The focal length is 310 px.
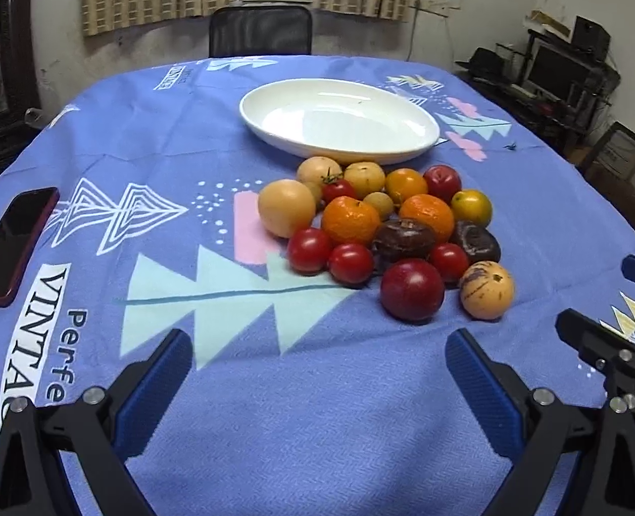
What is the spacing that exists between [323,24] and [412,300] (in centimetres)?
153.5

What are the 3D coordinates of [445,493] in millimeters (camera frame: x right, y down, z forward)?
(64, 120, 113)

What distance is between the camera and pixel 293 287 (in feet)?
0.676

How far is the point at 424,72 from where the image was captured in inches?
25.01

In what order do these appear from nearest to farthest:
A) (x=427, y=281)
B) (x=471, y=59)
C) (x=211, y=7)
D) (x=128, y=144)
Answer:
(x=427, y=281) < (x=128, y=144) < (x=211, y=7) < (x=471, y=59)

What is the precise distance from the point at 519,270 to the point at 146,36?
161.0 cm

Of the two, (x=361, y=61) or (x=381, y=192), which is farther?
(x=361, y=61)

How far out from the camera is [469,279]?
7.70 inches

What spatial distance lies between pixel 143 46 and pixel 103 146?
1.225 meters

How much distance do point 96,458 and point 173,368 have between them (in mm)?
51

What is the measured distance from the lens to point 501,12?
3.757 ft

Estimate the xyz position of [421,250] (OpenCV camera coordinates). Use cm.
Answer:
(7.0, -0.5, 20.1)

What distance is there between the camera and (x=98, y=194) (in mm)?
252

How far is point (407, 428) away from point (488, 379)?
83mm

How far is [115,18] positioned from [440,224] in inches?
60.26

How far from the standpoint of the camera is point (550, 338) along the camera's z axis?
0.184m

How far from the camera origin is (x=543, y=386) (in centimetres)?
15.7

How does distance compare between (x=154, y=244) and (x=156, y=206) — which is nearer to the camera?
(x=154, y=244)

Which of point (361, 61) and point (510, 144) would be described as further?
point (361, 61)

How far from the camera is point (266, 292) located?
202 millimetres

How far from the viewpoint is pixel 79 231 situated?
21.8 cm

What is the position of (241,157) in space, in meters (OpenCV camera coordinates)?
(-0.083, -0.108, 0.319)

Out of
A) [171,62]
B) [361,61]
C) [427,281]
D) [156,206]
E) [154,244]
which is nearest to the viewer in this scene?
[427,281]
